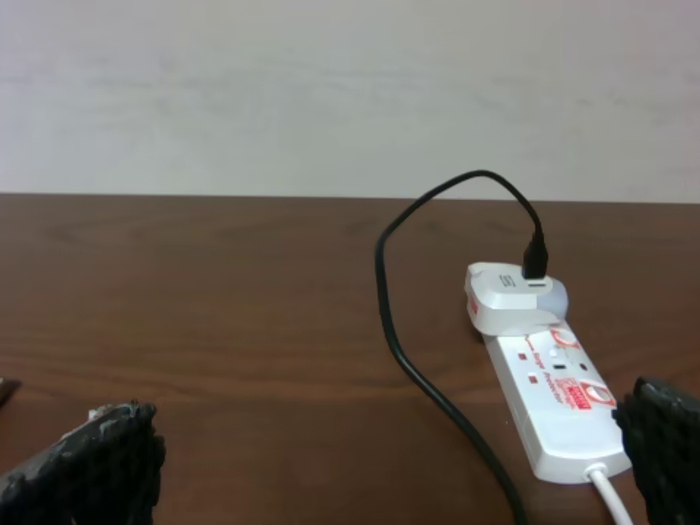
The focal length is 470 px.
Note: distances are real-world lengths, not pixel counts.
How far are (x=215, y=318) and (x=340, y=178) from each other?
28.9cm

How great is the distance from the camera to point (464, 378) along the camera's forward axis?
13.01 inches

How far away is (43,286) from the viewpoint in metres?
0.429

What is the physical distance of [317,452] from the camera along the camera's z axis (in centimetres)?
28.0

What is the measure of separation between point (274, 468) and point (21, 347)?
22.6 centimetres

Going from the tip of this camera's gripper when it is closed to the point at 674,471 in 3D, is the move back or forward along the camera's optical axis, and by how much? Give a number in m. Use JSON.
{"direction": "back", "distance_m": 0.023}

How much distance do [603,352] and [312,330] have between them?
0.226 meters

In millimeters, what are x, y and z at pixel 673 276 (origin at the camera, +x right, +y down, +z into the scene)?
(325, 14, 458)

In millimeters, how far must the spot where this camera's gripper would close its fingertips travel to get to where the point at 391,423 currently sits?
215

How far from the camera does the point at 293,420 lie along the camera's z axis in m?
0.301

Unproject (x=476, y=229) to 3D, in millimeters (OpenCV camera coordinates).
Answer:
(146, -38, 541)

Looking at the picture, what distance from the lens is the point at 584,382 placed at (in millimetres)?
294

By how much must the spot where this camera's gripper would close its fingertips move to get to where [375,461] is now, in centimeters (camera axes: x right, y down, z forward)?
(1.1, 8.1, 17.9)

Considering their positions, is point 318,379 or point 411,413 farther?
point 318,379

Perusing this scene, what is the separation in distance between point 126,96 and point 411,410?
494 millimetres

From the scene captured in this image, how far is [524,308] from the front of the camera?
332 millimetres

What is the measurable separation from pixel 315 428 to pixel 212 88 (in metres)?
0.428

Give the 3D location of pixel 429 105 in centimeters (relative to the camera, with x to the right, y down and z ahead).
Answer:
(9.6, -18.9, 56.5)

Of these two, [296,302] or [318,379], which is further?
[296,302]

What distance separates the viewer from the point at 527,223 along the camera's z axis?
0.558 m

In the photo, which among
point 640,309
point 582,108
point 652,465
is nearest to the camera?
point 652,465

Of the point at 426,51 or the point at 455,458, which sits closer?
the point at 455,458

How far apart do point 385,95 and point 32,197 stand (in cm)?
45.0

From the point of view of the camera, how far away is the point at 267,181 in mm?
618

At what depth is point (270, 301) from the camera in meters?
0.412

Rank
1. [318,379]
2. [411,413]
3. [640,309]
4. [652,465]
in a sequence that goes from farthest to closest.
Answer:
[640,309] → [318,379] → [411,413] → [652,465]

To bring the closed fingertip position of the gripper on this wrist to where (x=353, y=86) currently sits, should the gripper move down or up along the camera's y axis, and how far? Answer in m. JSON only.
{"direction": "up", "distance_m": 0.242}
